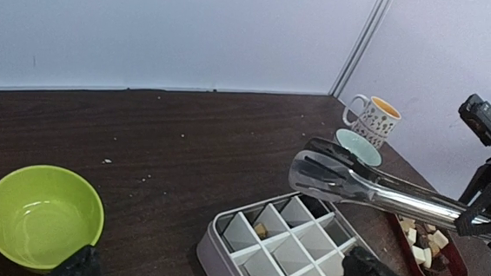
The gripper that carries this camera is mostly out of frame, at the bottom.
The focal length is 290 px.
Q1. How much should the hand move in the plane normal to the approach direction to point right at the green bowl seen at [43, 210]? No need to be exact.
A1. It's 19 centimeters to the left and 11 centimeters down in the gripper's frame.

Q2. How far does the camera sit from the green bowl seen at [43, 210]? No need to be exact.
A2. Depth: 26 centimeters.

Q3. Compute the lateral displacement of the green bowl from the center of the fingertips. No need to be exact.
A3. Estimate: 19 centimeters to the left.

